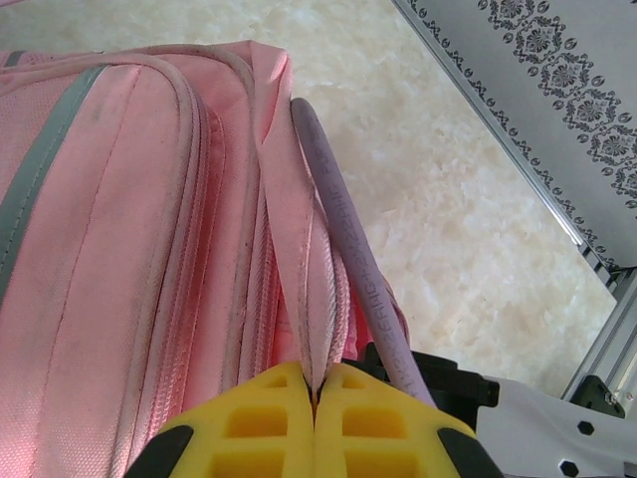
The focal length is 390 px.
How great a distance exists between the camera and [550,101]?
0.56 metres

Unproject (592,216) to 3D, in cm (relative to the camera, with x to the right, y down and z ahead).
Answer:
(44.0, -4.0, 60.7)

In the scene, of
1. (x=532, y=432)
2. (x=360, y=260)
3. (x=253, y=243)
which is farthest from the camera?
(x=532, y=432)

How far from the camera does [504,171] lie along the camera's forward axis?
54.6 cm

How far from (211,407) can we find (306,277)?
0.120 ft

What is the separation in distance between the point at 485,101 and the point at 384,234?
34.0 centimetres

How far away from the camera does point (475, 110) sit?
567 millimetres

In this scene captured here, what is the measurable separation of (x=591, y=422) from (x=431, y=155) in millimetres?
396

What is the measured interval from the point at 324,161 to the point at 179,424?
0.07 meters

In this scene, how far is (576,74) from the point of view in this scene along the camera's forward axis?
1.687 feet

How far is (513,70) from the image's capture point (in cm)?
56.8

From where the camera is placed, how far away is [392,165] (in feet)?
1.57

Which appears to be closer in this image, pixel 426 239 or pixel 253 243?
pixel 253 243

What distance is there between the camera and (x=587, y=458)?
152mm

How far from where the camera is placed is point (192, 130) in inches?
6.21

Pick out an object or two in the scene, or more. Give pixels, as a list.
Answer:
- purple cable (348, 229)

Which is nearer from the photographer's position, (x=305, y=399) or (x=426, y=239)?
(x=305, y=399)

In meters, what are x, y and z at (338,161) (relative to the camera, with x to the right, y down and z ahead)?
(0.031, -0.093, 0.454)
